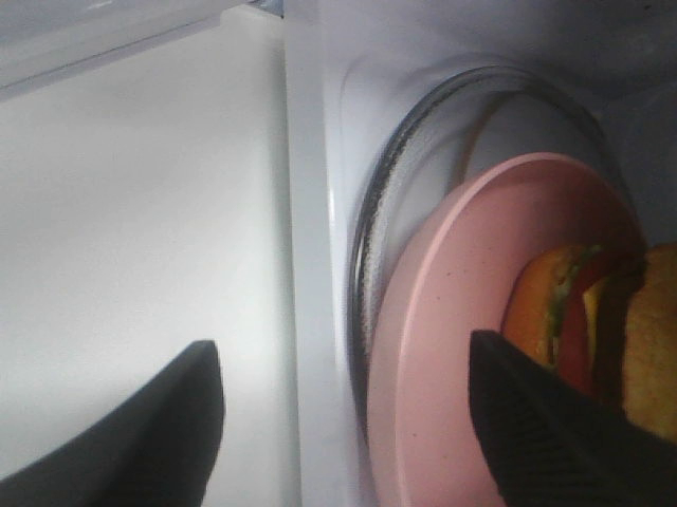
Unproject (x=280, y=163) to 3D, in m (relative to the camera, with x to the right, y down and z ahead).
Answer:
(-0.027, -0.033, 0.244)

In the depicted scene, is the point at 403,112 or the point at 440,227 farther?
the point at 403,112

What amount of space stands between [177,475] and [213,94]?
0.570 feet

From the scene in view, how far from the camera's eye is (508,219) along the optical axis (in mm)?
255

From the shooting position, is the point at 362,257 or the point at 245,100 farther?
the point at 245,100

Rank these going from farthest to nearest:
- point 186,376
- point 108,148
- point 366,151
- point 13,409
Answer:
point 366,151 > point 108,148 > point 13,409 > point 186,376

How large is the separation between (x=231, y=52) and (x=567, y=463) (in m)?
0.210

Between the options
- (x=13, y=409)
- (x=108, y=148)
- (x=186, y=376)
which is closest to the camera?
(x=186, y=376)

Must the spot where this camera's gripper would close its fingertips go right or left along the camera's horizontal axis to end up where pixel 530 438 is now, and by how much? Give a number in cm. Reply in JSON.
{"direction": "right", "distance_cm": 3.2}

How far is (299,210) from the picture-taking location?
220 mm

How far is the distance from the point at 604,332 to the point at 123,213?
0.192m

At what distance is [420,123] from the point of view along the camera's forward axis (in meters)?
0.232

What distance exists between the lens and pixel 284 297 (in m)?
0.237

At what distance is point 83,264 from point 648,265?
0.216m

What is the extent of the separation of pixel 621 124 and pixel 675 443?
243 millimetres

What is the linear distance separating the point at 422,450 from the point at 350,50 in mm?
166

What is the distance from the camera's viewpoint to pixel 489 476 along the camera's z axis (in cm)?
23.0

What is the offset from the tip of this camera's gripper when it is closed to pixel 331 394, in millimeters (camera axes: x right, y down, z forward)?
(-3, 28, 78)

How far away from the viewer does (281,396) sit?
0.757ft

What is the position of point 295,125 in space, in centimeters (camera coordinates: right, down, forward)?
(-1.8, -4.7, 22.6)

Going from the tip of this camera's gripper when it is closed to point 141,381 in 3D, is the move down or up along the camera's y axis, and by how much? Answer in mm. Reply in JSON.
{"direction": "down", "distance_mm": 23}

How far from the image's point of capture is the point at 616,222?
272 mm

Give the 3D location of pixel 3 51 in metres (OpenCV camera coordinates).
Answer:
(-0.100, -0.055, 0.160)

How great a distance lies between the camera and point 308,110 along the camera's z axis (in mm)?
220

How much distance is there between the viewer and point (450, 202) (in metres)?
0.202

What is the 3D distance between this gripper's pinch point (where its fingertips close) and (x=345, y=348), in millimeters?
79

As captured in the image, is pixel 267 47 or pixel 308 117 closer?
pixel 308 117
